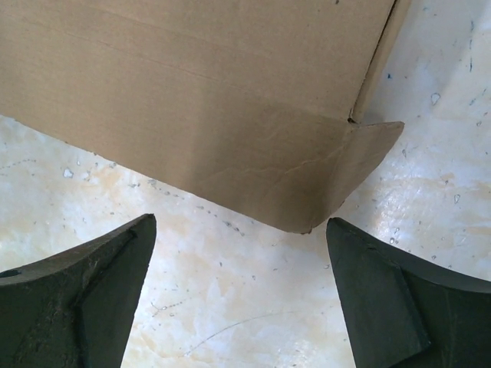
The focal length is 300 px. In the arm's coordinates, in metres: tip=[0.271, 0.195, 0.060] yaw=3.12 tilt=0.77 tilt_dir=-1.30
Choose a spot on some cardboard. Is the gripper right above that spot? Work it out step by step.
Cardboard: at (224, 99)
Spot straight below the gripper: (258, 206)
Offset right in the image ≈ -0.005 m
Offset up in the image ≈ 0.060 m
Image right, in the arm's axes = (cos(yaw), sin(yaw)) = (cos(3.12), sin(3.12)) = (-1.000, 0.022)
Image up, in the arm's axes = (-sin(yaw), cos(yaw)) = (-0.022, -1.000)
Move = offset right * image right + offset up * image up = -0.005 * (-1.000, 0.022) + 0.060 * (-0.022, -1.000) = (0.004, -0.060) m
New position = tip + move = (0.271, 0.195) + (0.004, -0.060) = (0.275, 0.135) m
Distance to move = sqrt(0.004^2 + (-0.060)^2) = 0.060 m
Lined up (within 0.02 m)? 0.060 >= 0.02, so no
